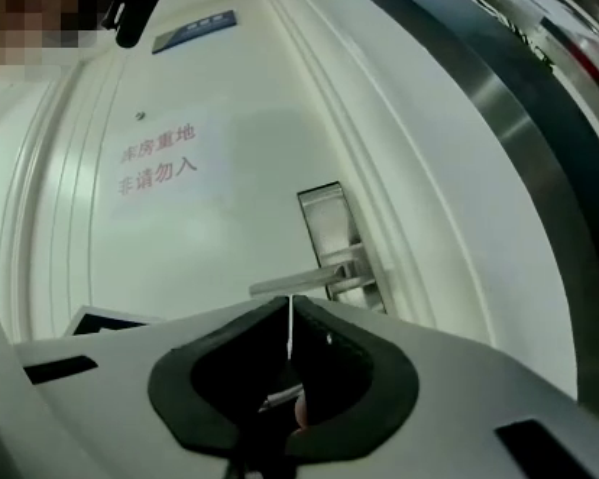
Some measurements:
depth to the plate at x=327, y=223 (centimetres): 31.1
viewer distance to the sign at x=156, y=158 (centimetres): 34.5
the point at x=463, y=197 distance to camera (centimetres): 28.8
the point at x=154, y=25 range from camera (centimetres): 43.3
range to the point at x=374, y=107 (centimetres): 29.4
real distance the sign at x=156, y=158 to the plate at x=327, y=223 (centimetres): 34.0
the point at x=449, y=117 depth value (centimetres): 30.8
